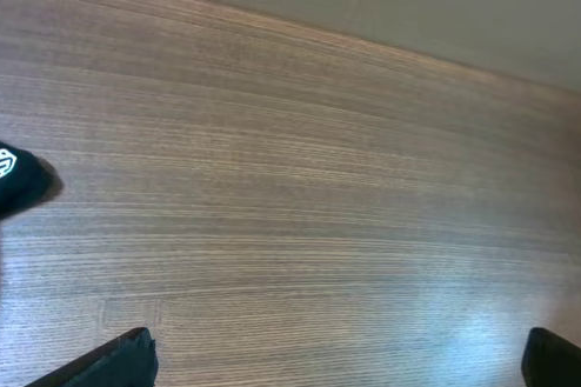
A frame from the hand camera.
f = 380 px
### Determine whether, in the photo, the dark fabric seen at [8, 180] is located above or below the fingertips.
Above

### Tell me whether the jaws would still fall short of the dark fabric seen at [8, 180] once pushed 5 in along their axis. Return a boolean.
True

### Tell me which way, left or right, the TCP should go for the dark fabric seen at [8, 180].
Left

